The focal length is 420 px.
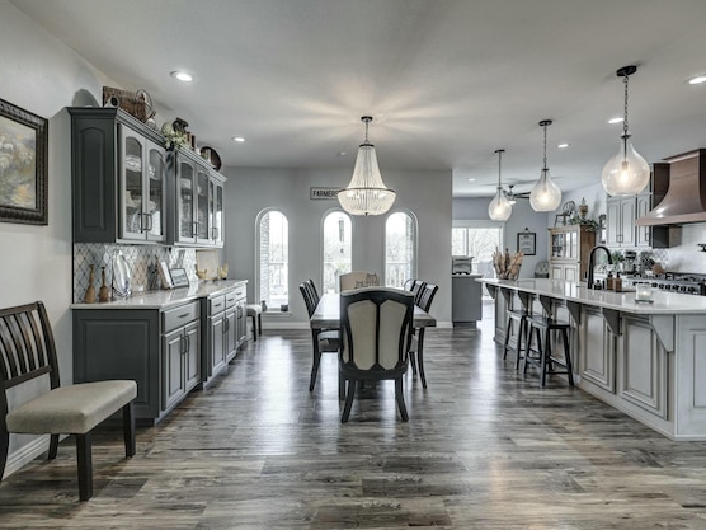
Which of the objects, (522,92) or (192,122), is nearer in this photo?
(522,92)

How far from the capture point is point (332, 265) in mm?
7081

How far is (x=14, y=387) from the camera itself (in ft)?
8.00

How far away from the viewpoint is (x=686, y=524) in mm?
1957

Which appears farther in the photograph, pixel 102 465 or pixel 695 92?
pixel 695 92

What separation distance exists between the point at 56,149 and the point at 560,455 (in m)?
3.83

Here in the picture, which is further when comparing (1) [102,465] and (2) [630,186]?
(2) [630,186]

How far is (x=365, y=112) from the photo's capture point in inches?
164

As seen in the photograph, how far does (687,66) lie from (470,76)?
1.58 m

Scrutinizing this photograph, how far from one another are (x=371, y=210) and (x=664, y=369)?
9.01ft

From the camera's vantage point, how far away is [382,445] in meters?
2.78

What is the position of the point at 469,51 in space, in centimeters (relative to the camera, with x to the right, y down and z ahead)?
(81, -148, 290)

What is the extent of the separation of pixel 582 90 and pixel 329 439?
3500mm

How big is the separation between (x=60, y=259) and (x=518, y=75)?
3.62 meters

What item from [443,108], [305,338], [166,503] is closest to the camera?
[166,503]

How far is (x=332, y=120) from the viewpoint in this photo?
442cm

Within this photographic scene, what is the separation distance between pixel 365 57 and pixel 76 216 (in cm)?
233

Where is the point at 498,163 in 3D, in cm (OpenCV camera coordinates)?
(229, -160, 657)

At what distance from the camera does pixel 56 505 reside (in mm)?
2156

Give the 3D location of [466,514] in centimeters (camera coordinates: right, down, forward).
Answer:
(56, 122, 205)

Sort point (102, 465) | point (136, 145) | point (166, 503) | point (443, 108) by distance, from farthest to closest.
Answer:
point (443, 108) > point (136, 145) > point (102, 465) > point (166, 503)

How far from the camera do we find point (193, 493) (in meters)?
2.25

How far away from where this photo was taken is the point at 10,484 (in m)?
2.34
